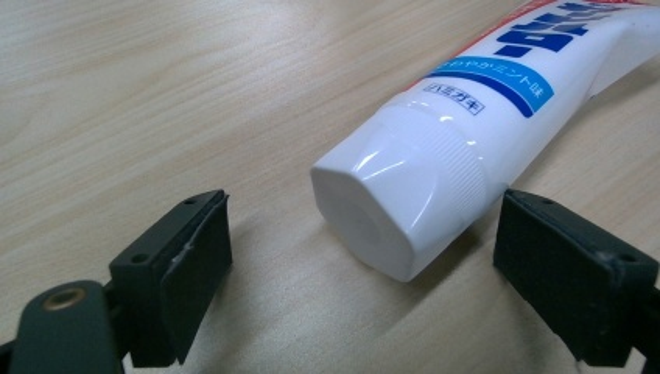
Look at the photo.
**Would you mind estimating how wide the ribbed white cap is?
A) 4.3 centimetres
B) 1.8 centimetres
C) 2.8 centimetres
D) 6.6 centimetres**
A

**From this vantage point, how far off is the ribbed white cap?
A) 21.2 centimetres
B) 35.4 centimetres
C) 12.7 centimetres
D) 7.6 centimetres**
D

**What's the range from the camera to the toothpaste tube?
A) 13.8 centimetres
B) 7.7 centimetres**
B

